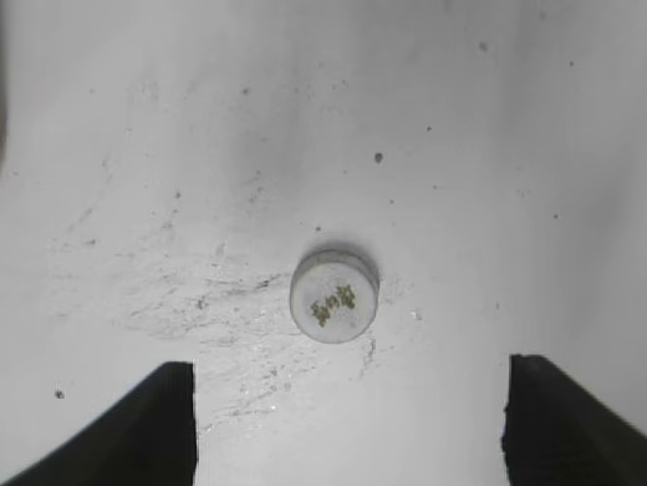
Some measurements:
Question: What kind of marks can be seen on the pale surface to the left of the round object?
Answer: There are dark scuffs and smudges, along with scattered specks.

Question: What's the z-distance of the cap at <332, 294> from the camera?
Answer: 197 mm, roughly.

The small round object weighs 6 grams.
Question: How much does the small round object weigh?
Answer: The small round object weighs 6 grams.

Question: is the cap at <332, 294> thinner than 18 mm across
Answer: No

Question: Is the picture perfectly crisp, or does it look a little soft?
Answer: It looks a little soft, with slightly blurry fine detail.

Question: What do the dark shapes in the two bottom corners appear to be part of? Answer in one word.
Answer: Gripper

